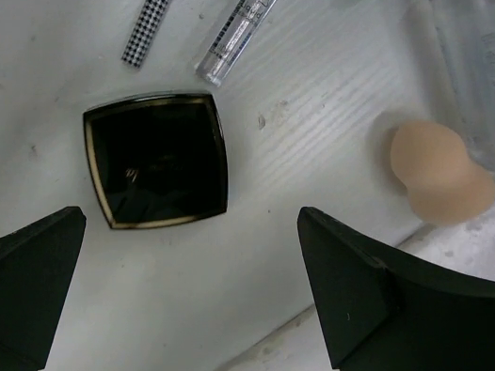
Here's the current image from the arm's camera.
the dark compact depth (from camera): 7.0in.
the dark compact grasp width: 2.6in.
